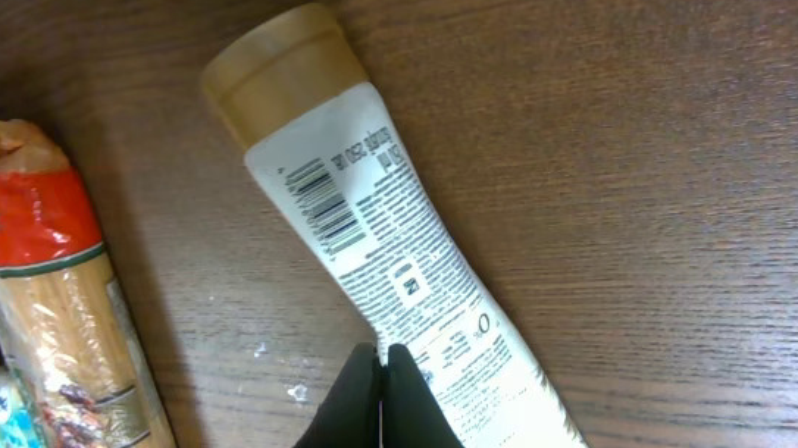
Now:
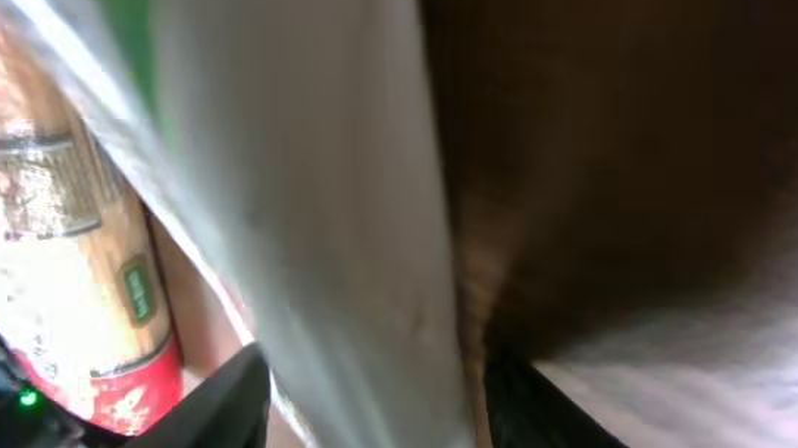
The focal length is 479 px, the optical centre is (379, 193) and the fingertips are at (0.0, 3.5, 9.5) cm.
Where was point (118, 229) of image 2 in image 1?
[157, 434]
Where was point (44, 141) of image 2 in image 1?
[124, 391]
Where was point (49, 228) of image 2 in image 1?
[123, 442]
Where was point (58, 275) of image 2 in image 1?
out of view
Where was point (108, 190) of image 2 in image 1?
[151, 412]
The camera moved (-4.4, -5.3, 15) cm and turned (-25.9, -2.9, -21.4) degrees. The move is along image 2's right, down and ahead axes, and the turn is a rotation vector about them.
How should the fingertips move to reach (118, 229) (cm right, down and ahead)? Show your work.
Same point in image 1: (157, 434)
Lens distortion: small
Corrected for the turn = (157, 434) rotated by (25.9, 2.9, 21.4) degrees = (173, 121)
Disparity in y = 121 − 229 = -108 px
Pixels from centre = 121 − 193 = -72 px
Depth = (focal length × move down − pixels from centre × move ahead) ÷ disparity = (479 × (-5.3) − (-72) × 15) ÷ (-108) = (-2538.7 − (-1080)) ÷ (-108) = -1458.7 ÷ (-108) = 13.5 cm
Right of the camera = (x − centre x) × depth ÷ focal length = (118 − 379) × 13.5 ÷ 479 = -7.4 cm
Down from the camera = (y − centre y) × depth ÷ focal length = (229 − 193) × 13.5 ÷ 479 = 1.0 cm
Offset = (right, down, depth) − fingertips = (-7.4, 1.0, 13.5) − (0.0, 3.5, 9.5) = (-7.4, -2.5, 4.0) cm
Would the fingertips close on that exact spot? no
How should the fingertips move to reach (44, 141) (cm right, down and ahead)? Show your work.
Same point in image 1: (124, 391)
Lens distortion: small
Corrected for the turn = (124, 391) rotated by (25.9, 2.9, 21.4) degrees = (150, 73)
Disparity in x = 150 − 44 = 106 px
Pixels from centre = 150 − 379 = -229 px
Depth = (focal length × move right − pixels from centre × move ahead) ÷ disparity = (479 × (-4.4) − (-229) × 15) ÷ 106 = (-2107.6 − (-3435)) ÷ 106 = 1327.4 ÷ 106 = 12.5 cm
Right of the camera = (x − centre x) × depth ÷ focal length = (44 − 379) × 12.5 ÷ 479 = -8.7 cm
Down from the camera = (y − centre y) × depth ÷ focal length = (141 − 193) × 12.5 ÷ 479 = -1.4 cm
Offset = (right, down, depth) − fingertips = (-8.7, -1.4, 12.5) − (0.0, 3.5, 9.5) = (-8.7, -4.9, 3.0) cm
Would the fingertips close on that exact spot? no
